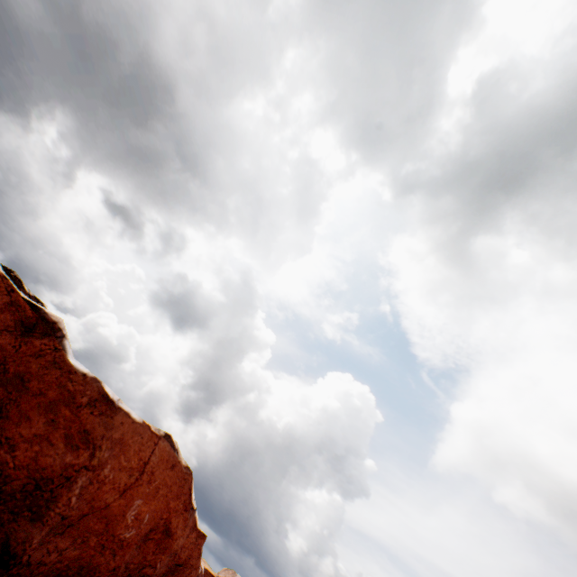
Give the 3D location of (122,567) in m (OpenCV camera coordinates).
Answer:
(-9.47, 15.88, 16.42)

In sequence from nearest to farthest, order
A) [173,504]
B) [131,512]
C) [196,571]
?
[131,512] < [173,504] < [196,571]

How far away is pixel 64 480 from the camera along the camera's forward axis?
1284cm

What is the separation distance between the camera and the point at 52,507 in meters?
12.8

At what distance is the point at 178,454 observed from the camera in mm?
18266

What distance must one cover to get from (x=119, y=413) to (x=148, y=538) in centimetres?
1007

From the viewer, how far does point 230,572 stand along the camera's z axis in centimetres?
5056

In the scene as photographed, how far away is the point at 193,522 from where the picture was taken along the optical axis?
832 inches

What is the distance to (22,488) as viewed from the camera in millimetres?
12336

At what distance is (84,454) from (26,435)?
2449mm

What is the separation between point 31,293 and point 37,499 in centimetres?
5213

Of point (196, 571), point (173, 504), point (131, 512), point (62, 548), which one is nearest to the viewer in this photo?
point (62, 548)

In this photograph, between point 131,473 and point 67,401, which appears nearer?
point 67,401

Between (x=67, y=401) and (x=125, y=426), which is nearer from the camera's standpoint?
(x=67, y=401)

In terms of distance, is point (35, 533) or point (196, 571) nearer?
point (35, 533)

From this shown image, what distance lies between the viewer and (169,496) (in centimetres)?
1777

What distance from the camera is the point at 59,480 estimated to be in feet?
41.7

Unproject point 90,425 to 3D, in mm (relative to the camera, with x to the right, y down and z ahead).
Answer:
(-9126, 6341, 13305)

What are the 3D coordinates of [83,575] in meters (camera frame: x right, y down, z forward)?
(-10.55, 14.77, 14.84)

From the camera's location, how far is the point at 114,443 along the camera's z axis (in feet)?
46.0

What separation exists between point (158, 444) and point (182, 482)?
432 centimetres

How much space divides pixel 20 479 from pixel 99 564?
730cm

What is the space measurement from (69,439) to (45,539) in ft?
15.0
